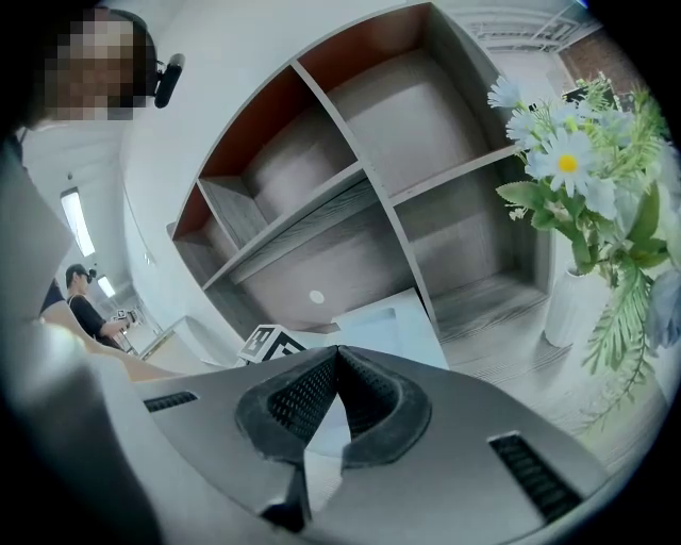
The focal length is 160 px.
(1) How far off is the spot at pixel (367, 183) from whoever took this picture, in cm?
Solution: 30.1
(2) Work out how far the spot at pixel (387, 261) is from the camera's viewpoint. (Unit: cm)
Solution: 38.1
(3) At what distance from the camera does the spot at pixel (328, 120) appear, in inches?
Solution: 10.6
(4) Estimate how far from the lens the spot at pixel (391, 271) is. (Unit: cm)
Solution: 39.2
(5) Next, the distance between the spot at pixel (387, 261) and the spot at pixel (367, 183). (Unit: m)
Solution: 0.184
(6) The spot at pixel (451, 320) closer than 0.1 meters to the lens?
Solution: no
